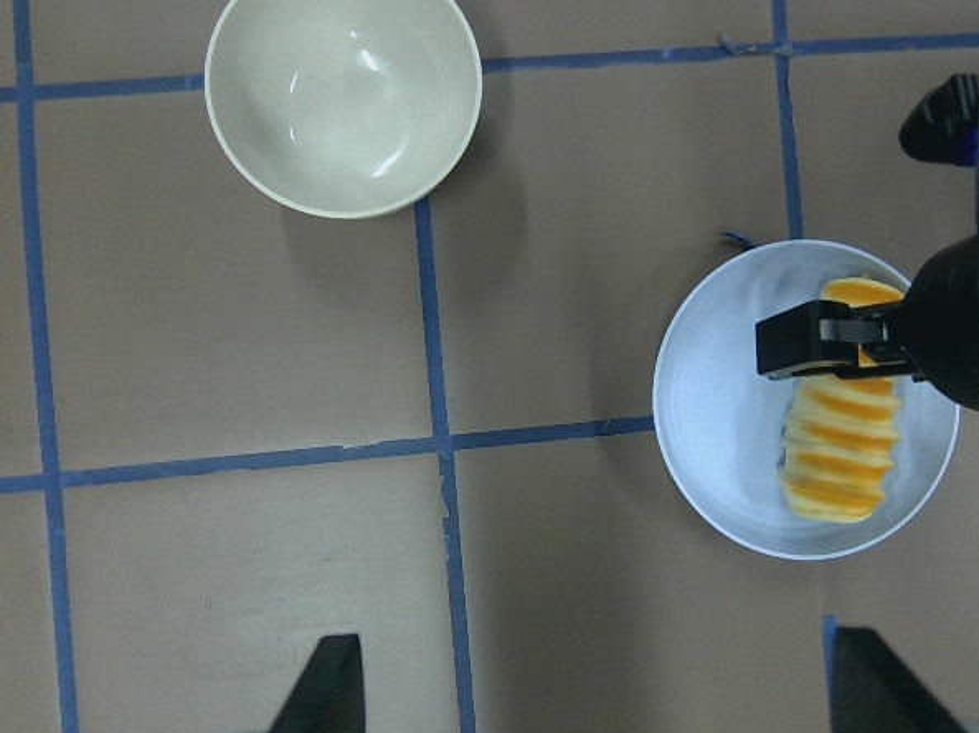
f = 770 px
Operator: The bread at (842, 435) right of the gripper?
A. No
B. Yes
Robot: B.
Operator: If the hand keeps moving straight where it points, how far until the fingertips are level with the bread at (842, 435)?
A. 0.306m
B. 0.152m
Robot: A.
